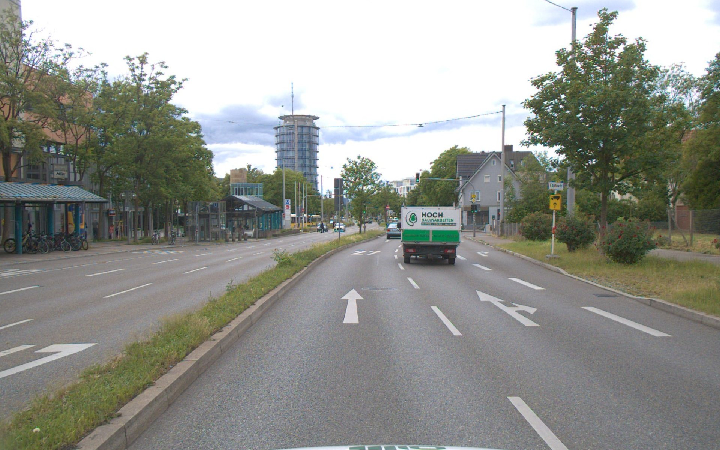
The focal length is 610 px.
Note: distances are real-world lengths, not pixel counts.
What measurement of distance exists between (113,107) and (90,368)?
51.2 meters

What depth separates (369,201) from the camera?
63.2m

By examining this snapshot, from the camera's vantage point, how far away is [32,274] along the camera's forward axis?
70.8 feet

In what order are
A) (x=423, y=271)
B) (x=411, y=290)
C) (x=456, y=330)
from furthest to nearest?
1. (x=423, y=271)
2. (x=411, y=290)
3. (x=456, y=330)

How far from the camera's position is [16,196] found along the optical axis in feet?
94.7

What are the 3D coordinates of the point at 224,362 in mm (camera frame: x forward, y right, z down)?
(6714, -1565, 1495)

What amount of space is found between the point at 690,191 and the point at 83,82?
165 feet

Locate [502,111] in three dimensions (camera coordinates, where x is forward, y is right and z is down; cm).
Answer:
(5547, 1255, -958)

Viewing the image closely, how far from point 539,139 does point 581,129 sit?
6.55ft

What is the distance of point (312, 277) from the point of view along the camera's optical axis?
1687cm

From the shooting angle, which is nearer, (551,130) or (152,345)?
(152,345)

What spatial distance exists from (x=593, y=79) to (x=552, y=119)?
2.58 m

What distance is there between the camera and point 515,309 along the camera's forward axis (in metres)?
11.1

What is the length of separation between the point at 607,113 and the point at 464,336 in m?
17.3

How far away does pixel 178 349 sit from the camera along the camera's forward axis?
6.16 meters

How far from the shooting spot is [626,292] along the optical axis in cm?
1341

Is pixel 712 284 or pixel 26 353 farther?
pixel 712 284

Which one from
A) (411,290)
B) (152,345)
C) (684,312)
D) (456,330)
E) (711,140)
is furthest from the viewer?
(711,140)

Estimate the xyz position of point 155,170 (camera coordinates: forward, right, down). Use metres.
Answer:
(51.20, -17.83, -4.08)

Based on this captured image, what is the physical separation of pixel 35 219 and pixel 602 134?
46727mm

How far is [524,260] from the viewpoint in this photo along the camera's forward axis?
24690 millimetres

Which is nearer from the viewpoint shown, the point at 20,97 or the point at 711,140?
the point at 20,97

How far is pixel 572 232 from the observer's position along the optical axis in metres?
27.2
